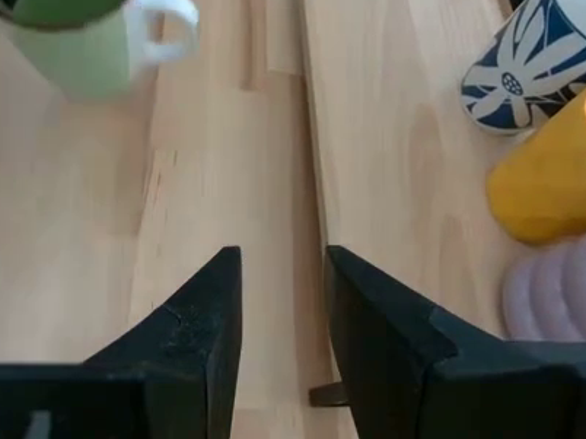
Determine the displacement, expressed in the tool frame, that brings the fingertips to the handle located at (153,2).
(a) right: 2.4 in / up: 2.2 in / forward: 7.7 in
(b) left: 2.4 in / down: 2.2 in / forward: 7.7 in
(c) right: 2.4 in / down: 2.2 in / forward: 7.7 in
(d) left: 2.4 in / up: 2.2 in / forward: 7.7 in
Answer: d
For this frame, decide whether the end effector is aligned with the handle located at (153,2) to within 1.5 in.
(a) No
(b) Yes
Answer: a
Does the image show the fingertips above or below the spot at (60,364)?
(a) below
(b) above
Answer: b
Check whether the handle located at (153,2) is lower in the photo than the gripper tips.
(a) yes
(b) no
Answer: b
